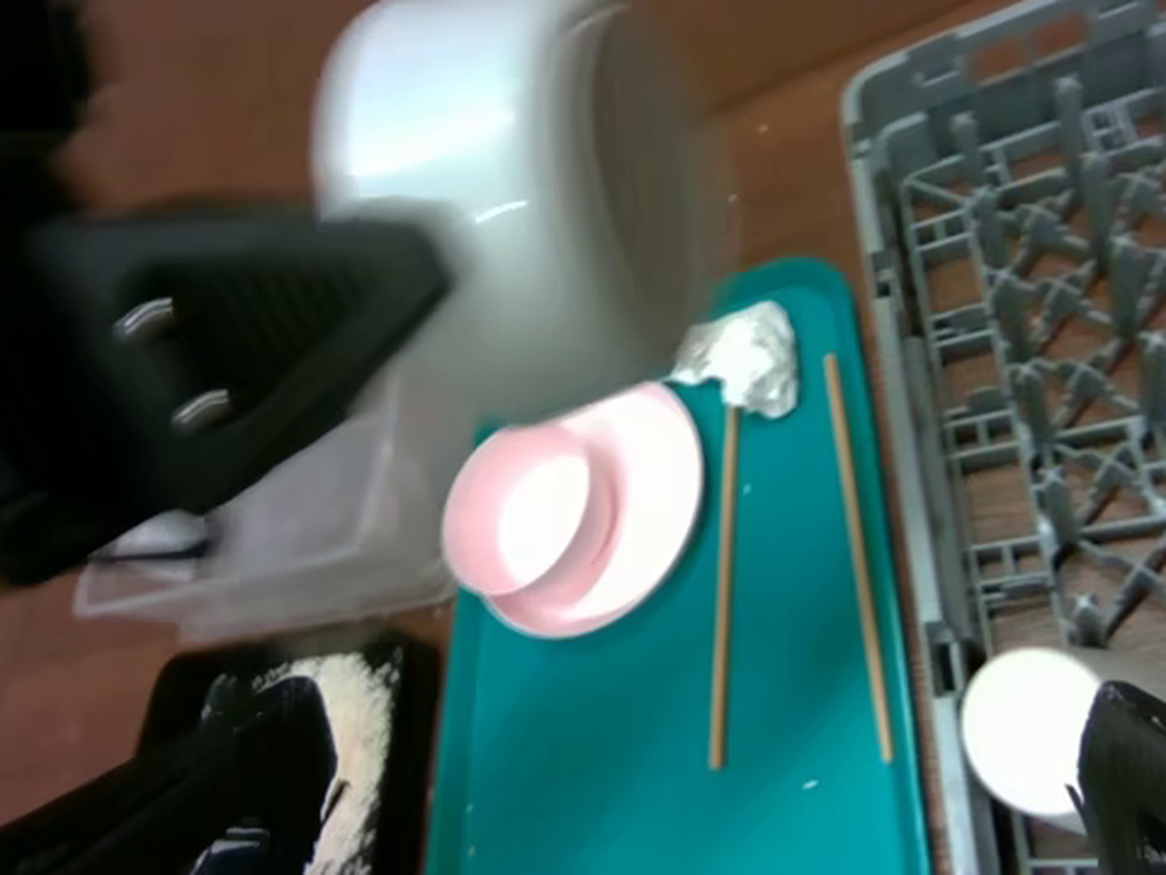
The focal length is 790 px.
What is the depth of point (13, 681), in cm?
80.4
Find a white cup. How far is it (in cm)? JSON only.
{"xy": [1036, 684], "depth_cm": 28.0}
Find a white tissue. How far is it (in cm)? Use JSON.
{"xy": [739, 351], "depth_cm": 49.3}
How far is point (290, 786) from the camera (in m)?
0.087
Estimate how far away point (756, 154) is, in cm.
61.5
